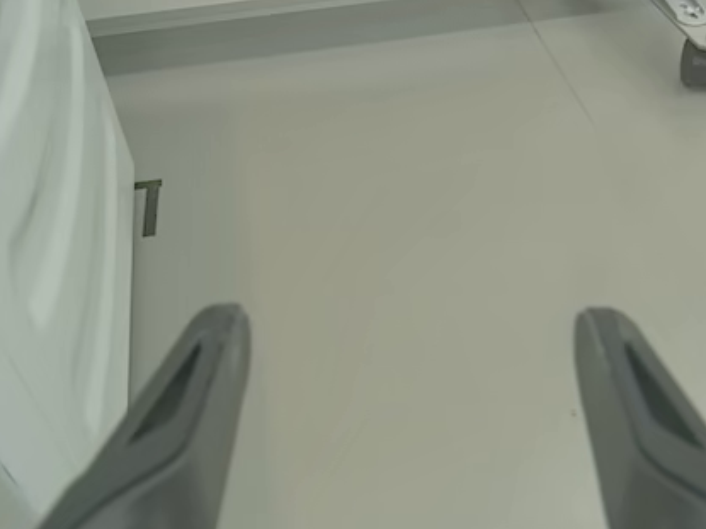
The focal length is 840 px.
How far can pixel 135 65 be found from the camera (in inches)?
36.75

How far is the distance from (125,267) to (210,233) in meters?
0.099

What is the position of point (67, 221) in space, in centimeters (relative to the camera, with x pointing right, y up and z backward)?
(-16.9, 2.5, -50.1)

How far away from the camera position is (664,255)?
0.658m

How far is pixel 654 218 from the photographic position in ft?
2.272

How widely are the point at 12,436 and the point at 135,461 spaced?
1.026 ft

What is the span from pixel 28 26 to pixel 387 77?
44.7 cm

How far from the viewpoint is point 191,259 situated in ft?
2.289

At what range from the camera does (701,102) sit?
80.3 cm

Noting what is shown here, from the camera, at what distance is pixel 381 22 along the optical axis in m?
0.957

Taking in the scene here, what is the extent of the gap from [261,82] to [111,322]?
39.7 cm

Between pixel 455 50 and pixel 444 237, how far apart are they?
30.2cm

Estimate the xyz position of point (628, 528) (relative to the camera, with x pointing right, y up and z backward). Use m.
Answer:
(0.027, -0.026, -0.083)

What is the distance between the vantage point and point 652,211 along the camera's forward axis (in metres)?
0.699

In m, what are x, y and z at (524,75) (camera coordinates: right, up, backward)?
(0.178, 0.196, -0.861)

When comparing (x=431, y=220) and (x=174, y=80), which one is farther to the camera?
(x=174, y=80)

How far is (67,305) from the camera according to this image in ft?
1.537

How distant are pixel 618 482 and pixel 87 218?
20.19 inches

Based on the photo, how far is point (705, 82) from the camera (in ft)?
2.681
